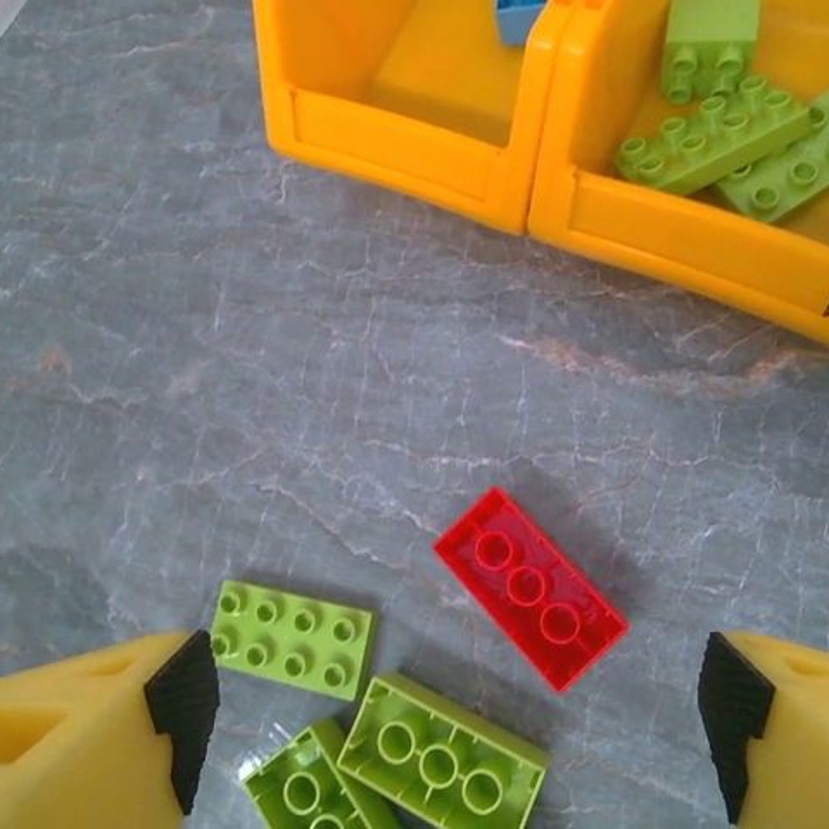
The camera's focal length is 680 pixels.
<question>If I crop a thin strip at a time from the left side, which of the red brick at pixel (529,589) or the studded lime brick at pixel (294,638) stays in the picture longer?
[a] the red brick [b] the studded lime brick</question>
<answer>a</answer>
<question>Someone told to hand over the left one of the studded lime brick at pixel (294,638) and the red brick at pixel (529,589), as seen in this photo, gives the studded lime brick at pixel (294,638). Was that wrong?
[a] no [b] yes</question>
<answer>a</answer>
